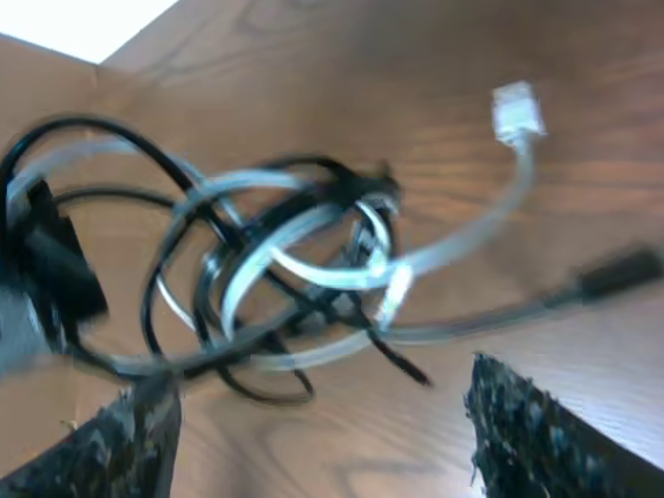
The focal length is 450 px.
need distance the surface at (334, 447) to the surface at (458, 186)
Tell me briefly. Answer: Looks like 248 mm.
need distance the surface at (202, 38) to the surface at (487, 183)
Tell me briefly. Answer: Looks like 461 mm.
need distance the surface at (522, 180) to the surface at (6, 345)
Tell me briefly. Answer: Looks like 288 mm.
how much further back is the surface at (144, 127) compared to the surface at (334, 447)
Tell me briefly. Answer: Something like 304 mm.
What's nearer the camera in this picture, the surface at (202, 38) or the surface at (522, 180)? Answer in a sentence. Answer: The surface at (522, 180) is closer.
From the camera, how far is the surface at (458, 186)? Tell me briefly. Answer: Somewhere near 330 mm.
Camera-to-surface at (6, 345) range? Answer in a sentence. Answer: The surface at (6, 345) sits about 113 mm away.
What depth does the camera see the surface at (487, 183) at? Tell me briefly. Answer: Close to 314 mm.
